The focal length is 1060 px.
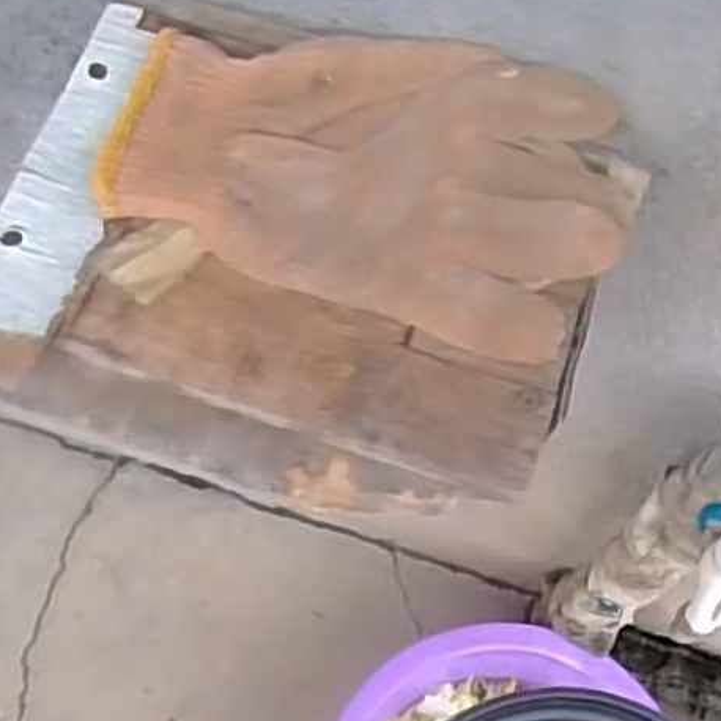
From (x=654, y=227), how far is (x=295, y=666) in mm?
873

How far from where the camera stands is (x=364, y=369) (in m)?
0.404

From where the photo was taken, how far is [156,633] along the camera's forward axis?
48.47 inches

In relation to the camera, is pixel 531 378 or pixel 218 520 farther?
pixel 218 520

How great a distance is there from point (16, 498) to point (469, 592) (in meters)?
0.556

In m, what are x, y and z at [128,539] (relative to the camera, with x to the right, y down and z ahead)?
(-0.276, 0.213, 1.255)

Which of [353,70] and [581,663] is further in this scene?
[581,663]

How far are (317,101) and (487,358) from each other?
128 mm

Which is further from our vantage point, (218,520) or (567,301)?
(218,520)

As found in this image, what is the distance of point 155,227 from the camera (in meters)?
0.417

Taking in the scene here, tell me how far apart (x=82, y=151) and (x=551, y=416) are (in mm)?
214

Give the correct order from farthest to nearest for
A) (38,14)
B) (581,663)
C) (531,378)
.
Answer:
(581,663)
(38,14)
(531,378)

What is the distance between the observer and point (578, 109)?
43.2 cm

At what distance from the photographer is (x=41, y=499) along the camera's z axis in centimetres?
127.6

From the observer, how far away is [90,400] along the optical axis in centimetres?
41.0

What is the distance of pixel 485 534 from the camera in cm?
109.6

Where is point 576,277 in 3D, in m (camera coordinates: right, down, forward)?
(0.084, -0.032, 0.409)

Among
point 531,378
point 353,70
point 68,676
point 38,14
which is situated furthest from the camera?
point 68,676

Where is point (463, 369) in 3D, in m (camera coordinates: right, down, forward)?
(0.040, 0.003, 0.406)

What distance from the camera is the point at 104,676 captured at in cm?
121.6

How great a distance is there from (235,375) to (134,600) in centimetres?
91.3

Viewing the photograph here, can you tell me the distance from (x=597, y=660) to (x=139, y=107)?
2.684 feet

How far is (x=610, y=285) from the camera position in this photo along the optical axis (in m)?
0.558
